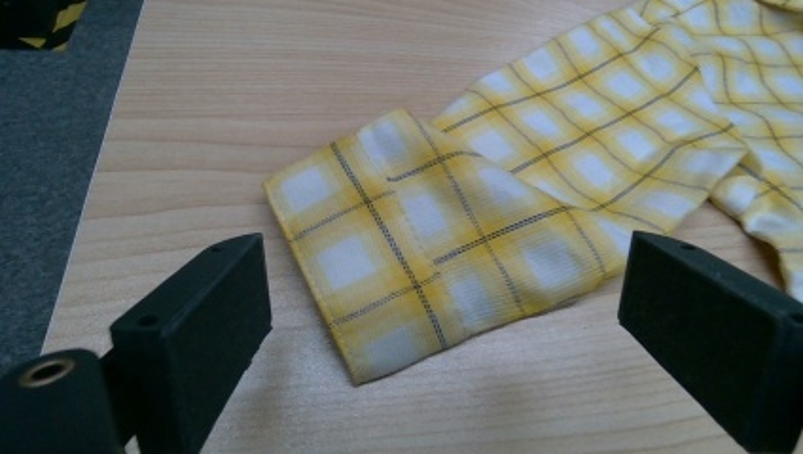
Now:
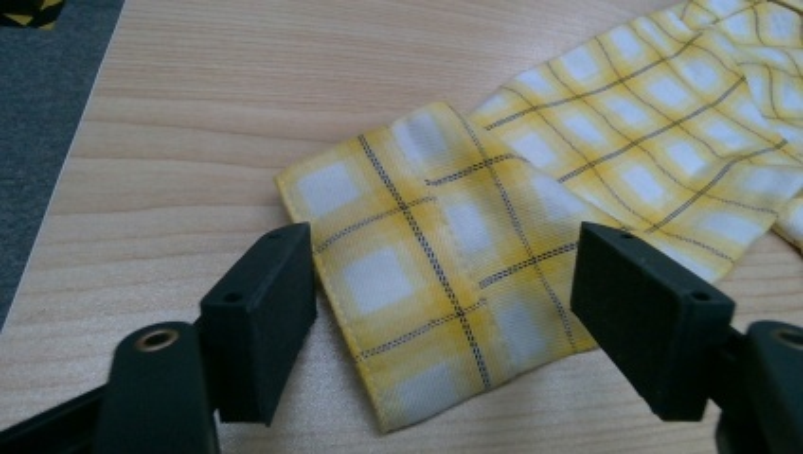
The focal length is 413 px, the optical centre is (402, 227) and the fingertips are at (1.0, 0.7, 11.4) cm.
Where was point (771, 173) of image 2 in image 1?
[708, 155]
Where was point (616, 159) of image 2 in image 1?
[569, 149]
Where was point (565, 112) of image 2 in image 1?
[524, 109]
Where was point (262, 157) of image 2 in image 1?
[255, 164]
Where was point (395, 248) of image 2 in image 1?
[360, 236]
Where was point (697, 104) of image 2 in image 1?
[651, 95]
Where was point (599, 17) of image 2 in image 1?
[564, 18]
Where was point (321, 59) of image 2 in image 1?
[304, 75]
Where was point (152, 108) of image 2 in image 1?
[161, 127]
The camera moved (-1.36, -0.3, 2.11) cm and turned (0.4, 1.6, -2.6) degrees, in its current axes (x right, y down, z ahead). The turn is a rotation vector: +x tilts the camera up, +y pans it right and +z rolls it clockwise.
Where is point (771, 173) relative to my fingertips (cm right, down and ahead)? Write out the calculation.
Same point in image 1: (708, 155)
Lens distortion: small
Without the rotation = (708, 155) rotated by (-0.4, -1.6, 2.6) degrees = (693, 173)
Shift in x = 693 − 771 = -78 px
Pixels from centre = 693 − 402 = 291 px
Depth = (focal length × move right − pixels from centre × move ahead) / shift = (413 × (-1.36) − 291 × 2.11) / (-78) = (-561.68 − 614.01) / (-78) = -1175.69 / (-78) = 15.1 cm
Right of the camera ≈ 13.7 cm
Down from the camera ≈ -2.0 cm
Offset = (right, down, depth) − fingertips = (13.7, -2.0, 15.1) − (1.0, 0.7, 11.4) = (12.7, -2.7, 3.7) cm
Would the fingertips close on that exact spot? no
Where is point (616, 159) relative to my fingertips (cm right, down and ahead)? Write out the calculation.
Same point in image 1: (569, 149)
Lens distortion: small
Without the rotation = (569, 149) rotated by (-0.4, -1.6, 2.6) degrees = (559, 160)
Shift in x = 559 − 616 = -57 px
Pixels from centre = 559 − 402 = 157 px
Depth = (focal length × move right − pixels from centre × move ahead) / shift = (413 × (-1.36) − 157 × 2.11) / (-57) = (-561.68 − 331.27) / (-57) = -892.95 / (-57) = 15.7 cm
Right of the camera = (x − centre x) × depth / focal length = (616 − 402) × 15.7 / 413 = 8.1 cm
Down from the camera = (y − centre y) × depth / focal length = (159 − 227) × 15.7 / 413 = -2.6 cm
Offset = (right, down, depth) − fingertips = (8.1, -2.6, 15.7) − (1.0, 0.7, 11.4) = (7.1, -3.3, 4.3) cm
Would the fingertips close on that exact spot? no
